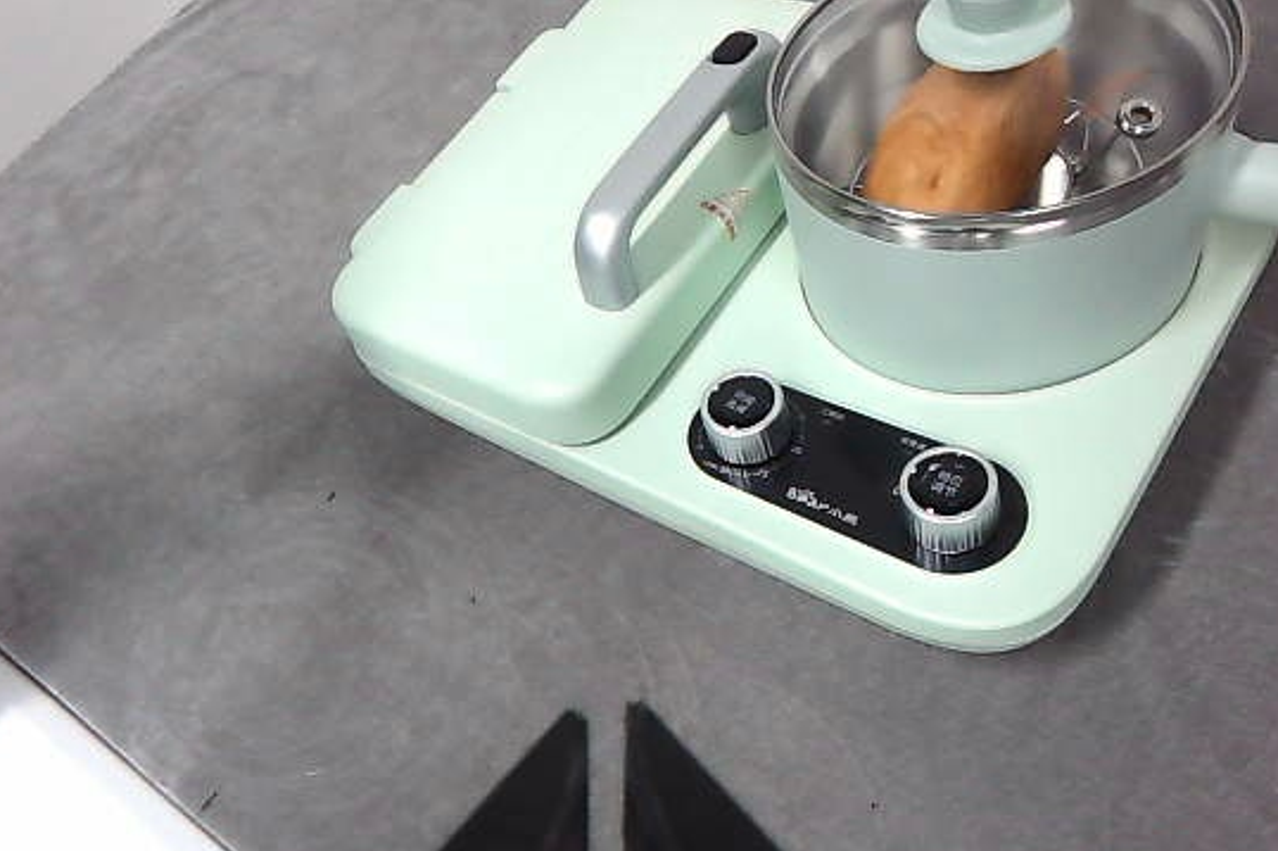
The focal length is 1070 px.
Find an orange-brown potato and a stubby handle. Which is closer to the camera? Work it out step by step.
Orange-brown potato: pixel (970, 136), depth ≈ 37.0 cm
Stubby handle: pixel (728, 82), depth ≈ 44.2 cm
Comparison: 37.0 < 44.2
Closer: orange-brown potato
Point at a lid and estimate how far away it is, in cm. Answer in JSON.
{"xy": [1155, 34], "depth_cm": 37.4}
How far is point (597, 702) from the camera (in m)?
0.445
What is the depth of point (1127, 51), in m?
0.381
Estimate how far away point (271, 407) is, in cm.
60.1
